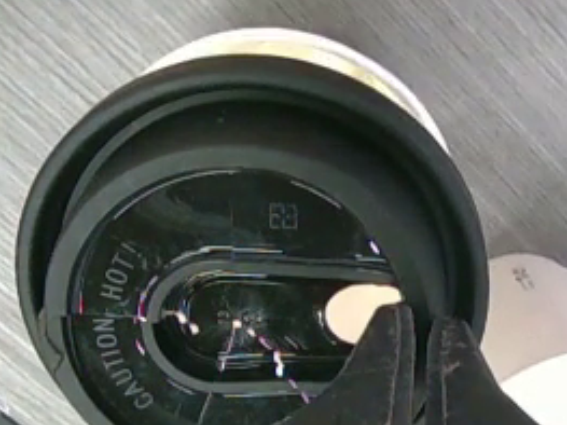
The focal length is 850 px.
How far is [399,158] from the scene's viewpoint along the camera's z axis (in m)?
0.147

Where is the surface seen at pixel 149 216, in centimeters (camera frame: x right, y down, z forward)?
(-2.2, 0.1, 14.9)

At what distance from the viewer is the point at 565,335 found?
229mm

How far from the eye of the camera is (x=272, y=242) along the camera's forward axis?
0.149m

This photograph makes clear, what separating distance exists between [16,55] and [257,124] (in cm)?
19.6

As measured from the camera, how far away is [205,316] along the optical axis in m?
0.156

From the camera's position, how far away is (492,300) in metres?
0.282

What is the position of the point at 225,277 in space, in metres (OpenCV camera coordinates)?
(-0.010, 0.011, 0.152)

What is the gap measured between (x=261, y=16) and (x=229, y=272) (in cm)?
17.1

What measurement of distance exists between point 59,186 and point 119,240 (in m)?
0.016

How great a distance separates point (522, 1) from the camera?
0.964ft

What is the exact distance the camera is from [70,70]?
0.314 meters

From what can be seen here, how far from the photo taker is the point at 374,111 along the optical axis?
0.144m

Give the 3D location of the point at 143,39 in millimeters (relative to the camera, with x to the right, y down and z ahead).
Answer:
(-47, -60, 309)

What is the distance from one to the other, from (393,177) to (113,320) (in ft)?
0.182

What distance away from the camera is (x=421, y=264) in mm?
142

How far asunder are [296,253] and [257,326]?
0.65 inches
